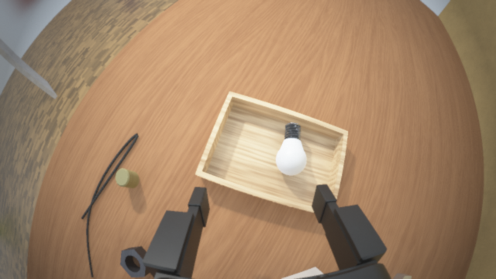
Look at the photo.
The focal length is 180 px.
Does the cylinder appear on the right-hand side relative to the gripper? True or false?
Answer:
False.
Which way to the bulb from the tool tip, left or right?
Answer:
right
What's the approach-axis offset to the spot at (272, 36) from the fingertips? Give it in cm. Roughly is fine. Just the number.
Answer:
19
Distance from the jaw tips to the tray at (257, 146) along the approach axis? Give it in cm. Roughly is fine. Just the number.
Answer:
8
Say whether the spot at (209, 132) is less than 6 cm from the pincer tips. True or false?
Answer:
False.
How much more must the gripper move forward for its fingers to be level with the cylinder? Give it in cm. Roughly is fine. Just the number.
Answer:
4
